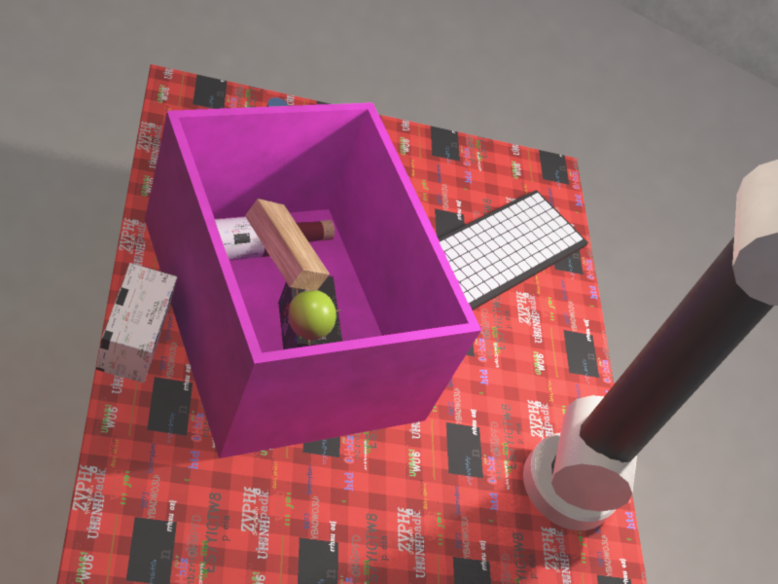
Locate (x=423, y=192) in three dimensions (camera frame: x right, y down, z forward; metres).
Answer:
(0.057, -0.163, 1.849)

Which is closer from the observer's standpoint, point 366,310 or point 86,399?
point 366,310

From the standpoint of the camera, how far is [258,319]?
158.8 centimetres

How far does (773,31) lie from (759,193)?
9.468 ft

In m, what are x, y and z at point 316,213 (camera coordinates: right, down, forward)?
(-0.112, -0.121, 1.745)

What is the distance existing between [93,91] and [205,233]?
168.8 centimetres

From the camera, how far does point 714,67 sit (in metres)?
3.861

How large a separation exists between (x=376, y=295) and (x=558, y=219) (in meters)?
0.407

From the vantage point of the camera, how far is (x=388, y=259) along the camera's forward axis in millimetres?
1591

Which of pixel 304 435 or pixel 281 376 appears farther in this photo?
pixel 304 435

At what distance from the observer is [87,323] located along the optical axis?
2486 millimetres

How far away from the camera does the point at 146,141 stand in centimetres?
173.4

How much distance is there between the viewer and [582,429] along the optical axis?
1471 millimetres

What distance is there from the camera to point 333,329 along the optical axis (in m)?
1.527

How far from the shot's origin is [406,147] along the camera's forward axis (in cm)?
190.3

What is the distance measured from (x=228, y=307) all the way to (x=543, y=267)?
644mm

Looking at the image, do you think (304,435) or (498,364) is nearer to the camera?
(304,435)
